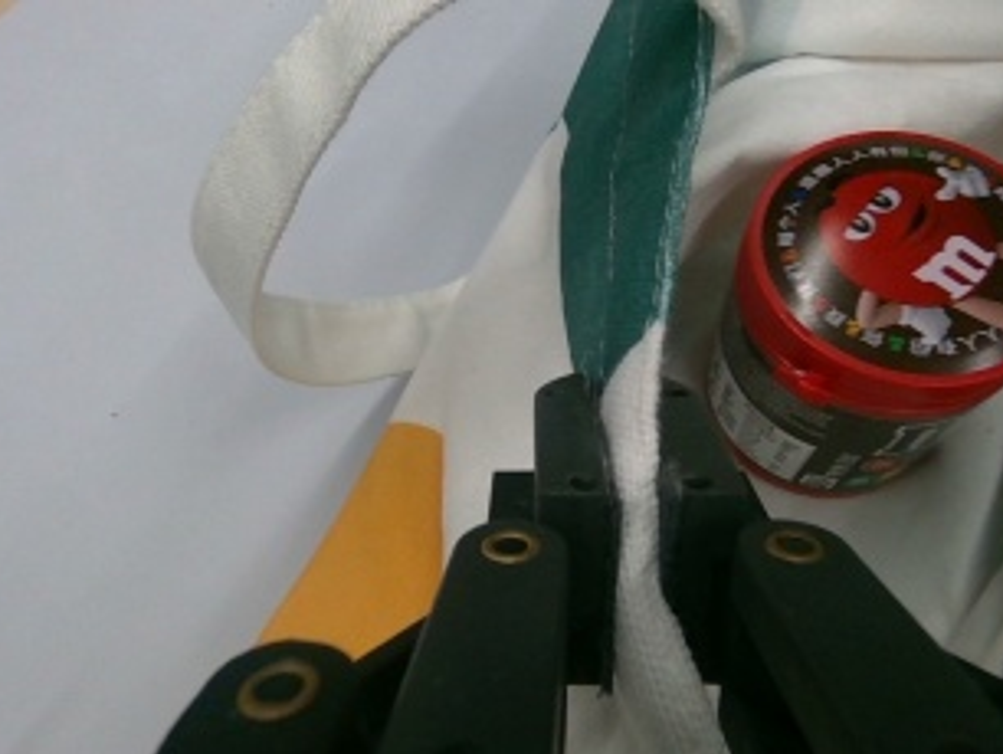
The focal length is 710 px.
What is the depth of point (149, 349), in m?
0.24
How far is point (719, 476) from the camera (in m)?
0.08
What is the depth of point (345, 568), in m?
0.16
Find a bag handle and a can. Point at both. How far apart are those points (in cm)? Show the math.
Bag handle: pixel (332, 342), depth ≈ 20.4 cm
Can: pixel (903, 296), depth ≈ 13.9 cm
Difference across the image ≈ 13.1 cm
Depth difference = 20.4 - 13.9 = 6.5 cm
Total distance = √(difference across the image² + depth difference²) = √(13.1² + 6.5²) = 14.6 cm
